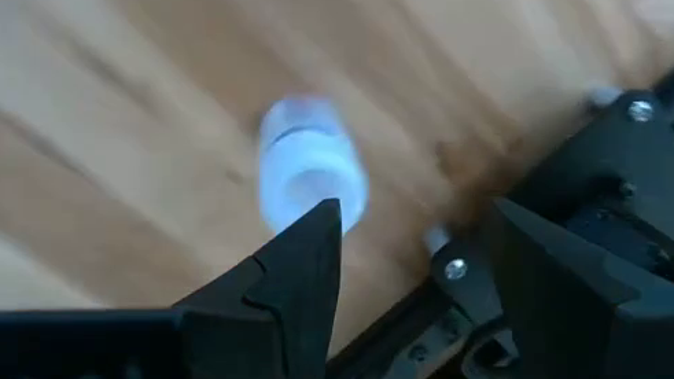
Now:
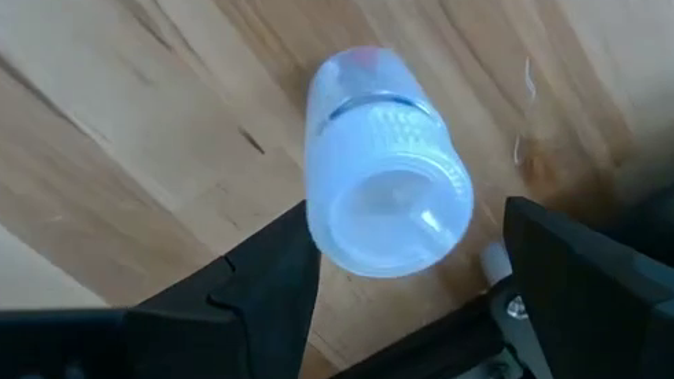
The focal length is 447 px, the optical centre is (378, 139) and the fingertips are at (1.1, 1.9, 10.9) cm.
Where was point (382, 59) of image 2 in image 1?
[309, 100]
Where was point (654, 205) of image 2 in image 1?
[537, 176]
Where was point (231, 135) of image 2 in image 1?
[211, 171]
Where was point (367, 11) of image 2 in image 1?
[299, 70]
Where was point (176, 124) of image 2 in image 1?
[170, 169]
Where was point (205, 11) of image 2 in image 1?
[185, 87]
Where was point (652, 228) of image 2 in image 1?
[539, 193]
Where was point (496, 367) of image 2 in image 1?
[448, 323]
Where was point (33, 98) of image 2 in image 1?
[59, 166]
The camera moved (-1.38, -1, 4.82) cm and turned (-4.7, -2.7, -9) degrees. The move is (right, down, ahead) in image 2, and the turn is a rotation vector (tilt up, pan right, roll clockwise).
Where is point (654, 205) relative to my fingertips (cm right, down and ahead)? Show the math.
In image 1: (537, 176)
Lens distortion: small
Corrected for the turn = (537, 176) rotated by (4.7, 2.7, 9) degrees = (555, 166)
Disparity in x = 555 - 654 = -99 px
Pixels from centre = 555 - 378 = 177 px
Depth = (focal length · move right - pixels from centre · move ahead) / disparity = (447 · (-1.38) - 177 · 4.82) / (-99) = (-616.86 - 853.14) / (-99) = -1470 / (-99) = 14.8 cm
Right of the camera = (x - centre x) · depth / focal length = (654 - 378) · 14.8 / 447 = 9.1 cm
Down from the camera = (y - centre y) · depth / focal length = (205 - 139) · 14.8 / 447 = 2.2 cm
From the fingertips = (right, down, depth) - fingertips = (9.1, 2.2, 14.8) - (1.1, 1.9, 10.9) = (8.0, 0.3, 3.9) cm
Between the fingers? no
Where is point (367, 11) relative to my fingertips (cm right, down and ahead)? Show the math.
In image 1: (299, 70)
Lens distortion: small
Corrected for the turn = (299, 70) rotated by (4.7, 2.7, 9) degrees = (334, 23)
Disparity in x = 334 - 367 = -33 px
Pixels from centre = 334 - 378 = -44 px
Depth = (focal length · move right - pixels from centre · move ahead) / disparity = (447 · (-1.38) - (-44) · 4.82) / (-33) = (-616.86 - (-212.08)) / (-33) = -404.78 / (-33) = 12.3 cm
Right of the camera = (x - centre x) · depth / focal length = (367 - 378) · 12.3 / 447 = -0.3 cm
Down from the camera = (y - centre y) · depth / focal length = (11 - 139) · 12.3 / 447 = -3.5 cm
From the fingertips = (right, down, depth) - fingertips = (-0.3, -3.5, 12.3) - (1.1, 1.9, 10.9) = (-1.4, -5.4, 1.4) cm
Between the fingers? no
